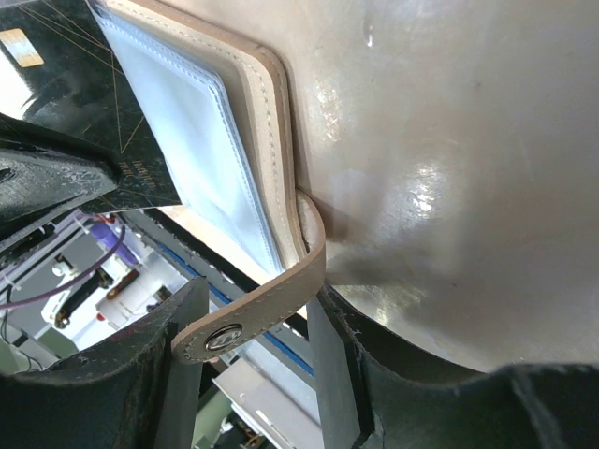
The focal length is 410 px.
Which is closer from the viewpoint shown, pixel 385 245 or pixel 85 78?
pixel 385 245

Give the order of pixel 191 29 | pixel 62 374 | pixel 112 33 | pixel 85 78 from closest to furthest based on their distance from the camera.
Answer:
pixel 62 374 → pixel 191 29 → pixel 112 33 → pixel 85 78

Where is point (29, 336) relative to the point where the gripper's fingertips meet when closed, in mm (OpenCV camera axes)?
(-572, 222, 680)

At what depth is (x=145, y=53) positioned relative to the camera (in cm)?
10.6

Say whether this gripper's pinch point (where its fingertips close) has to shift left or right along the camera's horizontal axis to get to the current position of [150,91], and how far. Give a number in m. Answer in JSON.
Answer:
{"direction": "left", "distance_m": 0.030}

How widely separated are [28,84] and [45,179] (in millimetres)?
36

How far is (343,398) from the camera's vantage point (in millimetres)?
84

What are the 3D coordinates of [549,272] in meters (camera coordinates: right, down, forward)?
(0.039, 0.008, 0.066)

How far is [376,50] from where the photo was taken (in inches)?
2.29

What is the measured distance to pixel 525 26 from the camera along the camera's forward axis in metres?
0.043

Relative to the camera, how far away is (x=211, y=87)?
9.1cm

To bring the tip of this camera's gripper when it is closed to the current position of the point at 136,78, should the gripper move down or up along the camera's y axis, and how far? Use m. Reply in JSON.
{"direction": "up", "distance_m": 0.067}

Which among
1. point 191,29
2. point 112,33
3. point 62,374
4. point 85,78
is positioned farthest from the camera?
point 85,78

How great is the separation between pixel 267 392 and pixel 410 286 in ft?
1.939

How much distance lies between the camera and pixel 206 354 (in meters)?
0.096

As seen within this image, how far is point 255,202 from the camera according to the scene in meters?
0.118

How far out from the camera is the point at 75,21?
0.395ft

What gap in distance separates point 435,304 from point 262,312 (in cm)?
4.2

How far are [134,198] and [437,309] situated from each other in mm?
125

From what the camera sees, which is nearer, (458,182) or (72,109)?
(458,182)

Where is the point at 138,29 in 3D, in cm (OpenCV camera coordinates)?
(-4.2, -5.0, 10.1)

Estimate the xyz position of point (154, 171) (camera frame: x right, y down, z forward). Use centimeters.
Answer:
(-5.7, -2.1, 15.5)

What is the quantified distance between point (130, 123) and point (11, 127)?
4.3 centimetres

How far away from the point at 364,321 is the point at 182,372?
4.6 centimetres

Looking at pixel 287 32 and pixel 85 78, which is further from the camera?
pixel 85 78

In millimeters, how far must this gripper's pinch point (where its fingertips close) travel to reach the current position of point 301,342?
124

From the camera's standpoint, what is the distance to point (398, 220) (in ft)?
0.278
